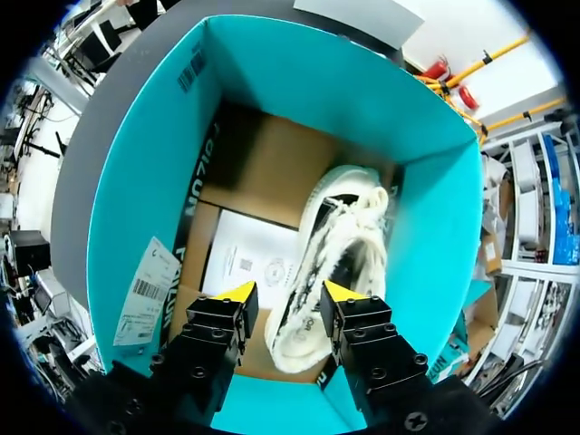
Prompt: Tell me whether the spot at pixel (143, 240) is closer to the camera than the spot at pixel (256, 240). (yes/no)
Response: Yes.

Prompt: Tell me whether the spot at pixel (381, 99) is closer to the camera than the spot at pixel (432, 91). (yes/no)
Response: No.

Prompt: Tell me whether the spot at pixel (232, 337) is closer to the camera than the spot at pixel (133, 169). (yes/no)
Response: Yes.

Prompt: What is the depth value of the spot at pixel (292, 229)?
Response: Approx. 24 cm.

